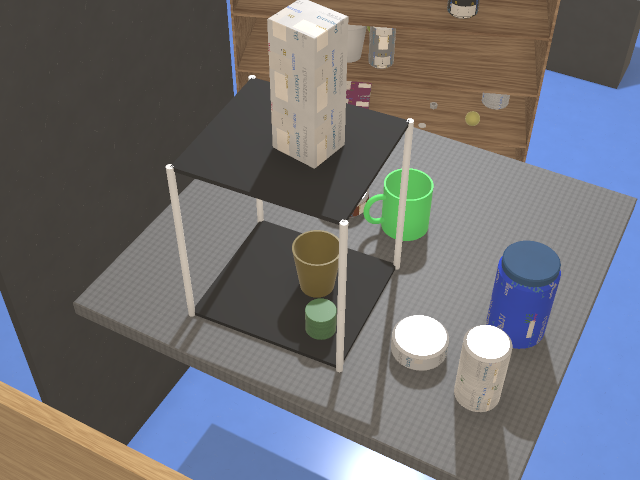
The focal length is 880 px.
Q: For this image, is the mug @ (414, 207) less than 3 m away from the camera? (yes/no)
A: yes
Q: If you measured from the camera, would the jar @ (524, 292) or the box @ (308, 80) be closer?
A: the box
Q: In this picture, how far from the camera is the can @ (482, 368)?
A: 1.18 m
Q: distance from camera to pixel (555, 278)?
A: 1.24 m
